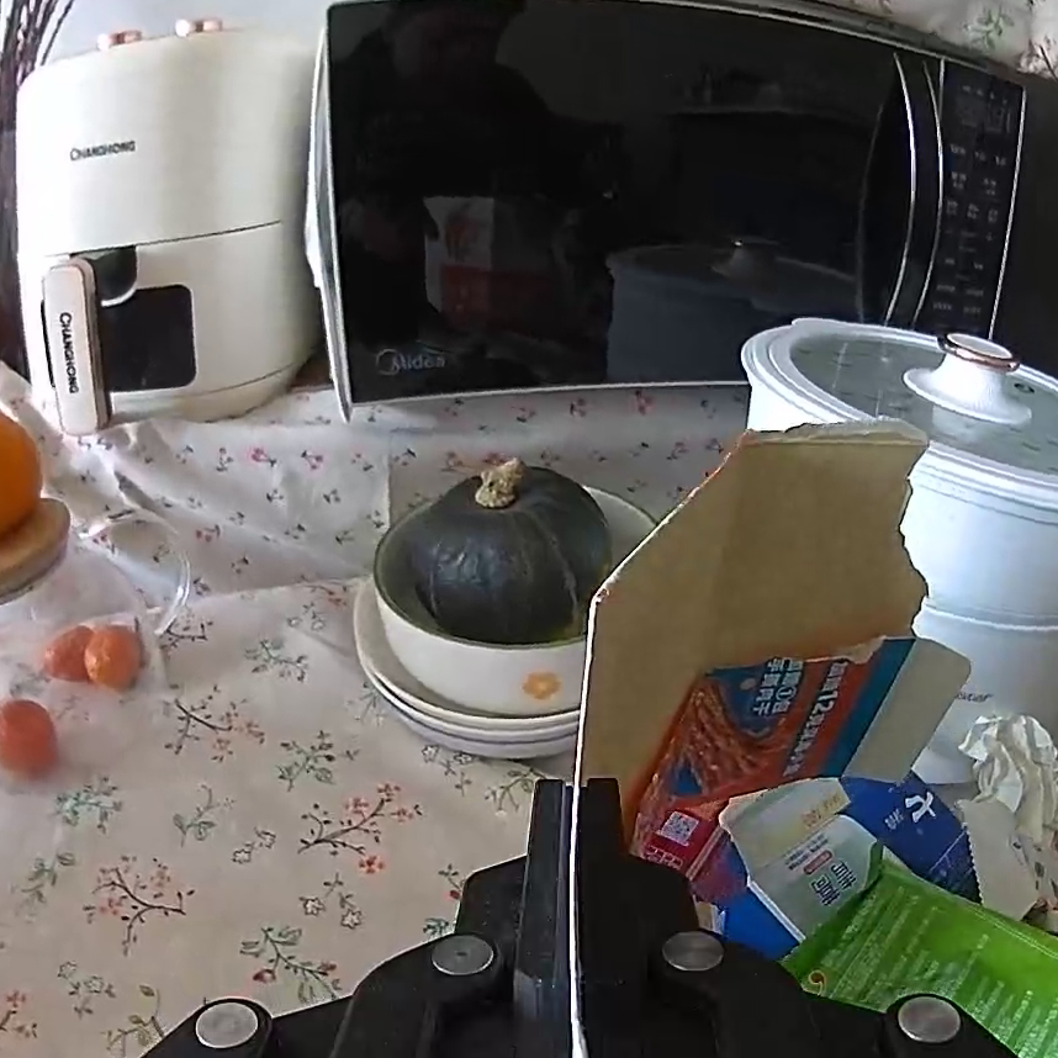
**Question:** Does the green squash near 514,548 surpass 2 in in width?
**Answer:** yes

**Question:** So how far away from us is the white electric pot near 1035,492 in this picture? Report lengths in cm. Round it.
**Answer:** about 25 cm

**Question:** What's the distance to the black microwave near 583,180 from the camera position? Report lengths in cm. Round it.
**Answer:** about 38 cm

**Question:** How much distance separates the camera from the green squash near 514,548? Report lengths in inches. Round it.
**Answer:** about 13 in

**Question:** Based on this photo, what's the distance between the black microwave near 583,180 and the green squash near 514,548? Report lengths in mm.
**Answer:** about 218 mm

